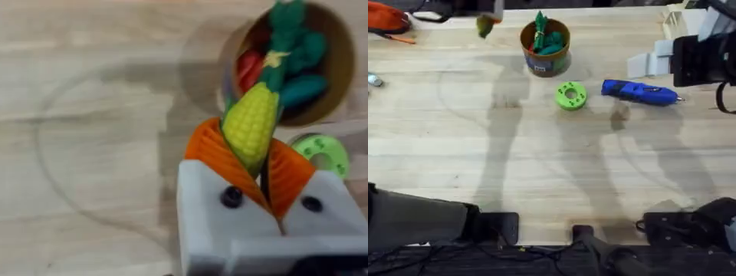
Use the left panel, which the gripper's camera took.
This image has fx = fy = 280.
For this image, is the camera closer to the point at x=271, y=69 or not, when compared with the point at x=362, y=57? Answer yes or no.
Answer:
yes
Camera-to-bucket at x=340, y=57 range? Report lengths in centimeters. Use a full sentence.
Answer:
Looking through the camera, the bucket at x=340, y=57 is about 38.1 cm away.
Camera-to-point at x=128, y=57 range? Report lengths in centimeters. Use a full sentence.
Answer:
Along the camera's viewing axis, the point at x=128, y=57 is 41.3 cm out.
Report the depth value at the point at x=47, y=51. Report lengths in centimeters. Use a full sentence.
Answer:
The camera is separated from the point at x=47, y=51 by 40.1 cm.
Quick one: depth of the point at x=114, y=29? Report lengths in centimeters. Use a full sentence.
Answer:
From where the picture was taken, the point at x=114, y=29 is about 41.3 cm away.
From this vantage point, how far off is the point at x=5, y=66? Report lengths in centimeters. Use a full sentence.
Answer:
The point at x=5, y=66 is at a depth of 39.3 cm.
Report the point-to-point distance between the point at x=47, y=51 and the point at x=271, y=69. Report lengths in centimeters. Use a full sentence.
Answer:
The direct distance between the point at x=47, y=51 and the point at x=271, y=69 works out to 31.5 cm.
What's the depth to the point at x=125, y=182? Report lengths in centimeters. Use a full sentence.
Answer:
Judging by eye, the point at x=125, y=182 is 40.0 cm from the camera.
